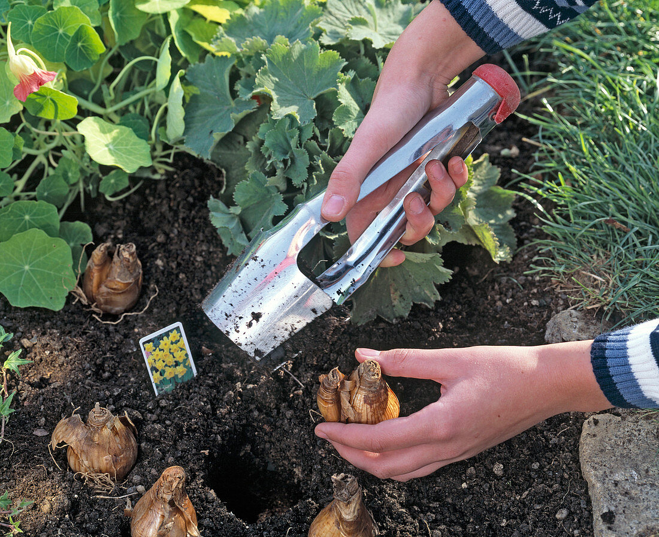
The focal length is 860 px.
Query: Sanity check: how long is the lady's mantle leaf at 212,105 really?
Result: 3.5in.
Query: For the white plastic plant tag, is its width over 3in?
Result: Nope.
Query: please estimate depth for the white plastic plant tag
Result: 25.9in.
